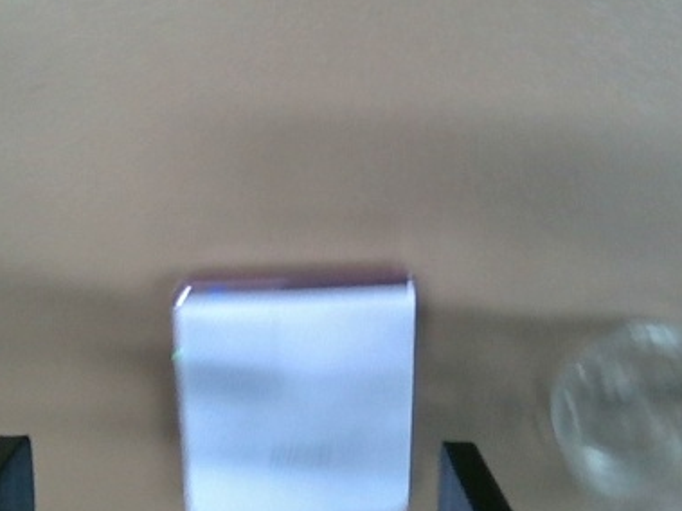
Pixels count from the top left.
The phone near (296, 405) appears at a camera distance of 22.9 centimeters.
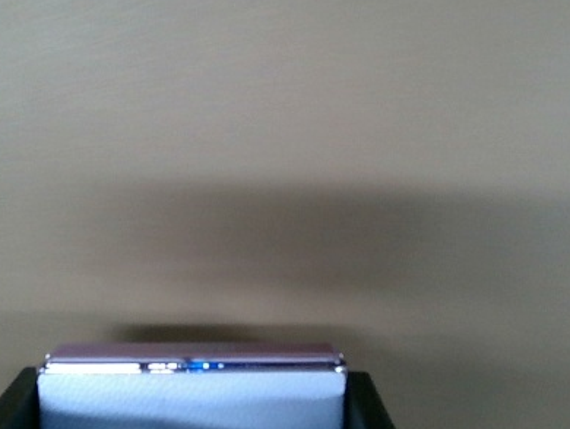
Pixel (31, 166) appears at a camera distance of 16.6 centimeters.
